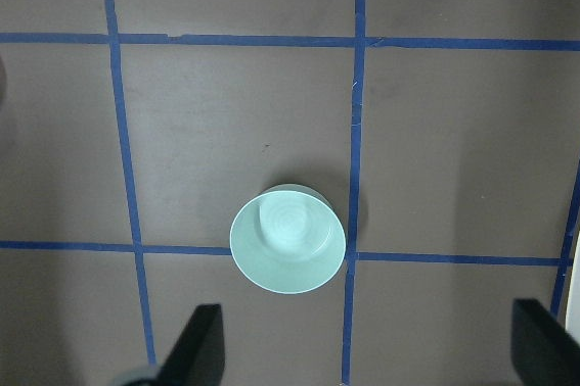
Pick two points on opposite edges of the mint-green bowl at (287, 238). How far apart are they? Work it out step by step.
Physical size ≈ 11.5 cm
Opposite edges: (259, 195), (315, 288)
Size in the image = √((315 - 259)² + (288 - 195)²) = 109 px
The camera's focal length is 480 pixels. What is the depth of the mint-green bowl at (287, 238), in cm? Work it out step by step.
Depth = focal length × physical size / size in the image = 480 × 11.5 / 109 = 50.6 cm
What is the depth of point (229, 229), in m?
0.531
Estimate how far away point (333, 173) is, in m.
0.504
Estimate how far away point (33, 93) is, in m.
0.492
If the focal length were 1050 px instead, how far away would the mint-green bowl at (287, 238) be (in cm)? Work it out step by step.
Depth = focal length × physical size / size in the image = 1050 × 11.5 / 109 = 110.8 cm
